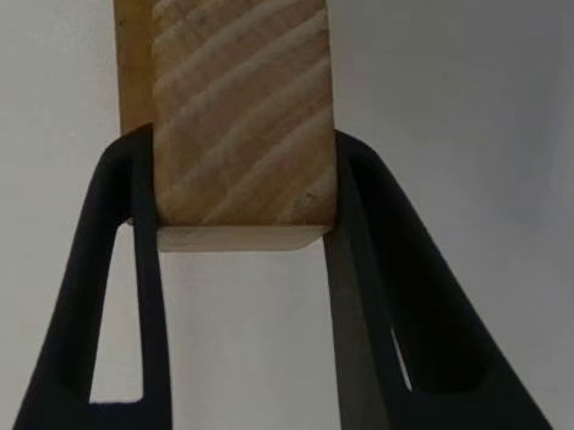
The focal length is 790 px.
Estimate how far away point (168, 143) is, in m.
0.100
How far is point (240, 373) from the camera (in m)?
0.219
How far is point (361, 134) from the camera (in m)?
0.177
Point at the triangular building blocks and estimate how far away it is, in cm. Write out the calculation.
Pixel: (241, 92)
Endpoints: (155, 118), (332, 113)
Span in the image = sqrt((332 - 155)**2 + (118 - 113)**2) = 177 px
Physical span ~ 2.2 cm
Depth = focal length * physical span / span in the image = 790 * 2.2 / 177 = 9.8 cm
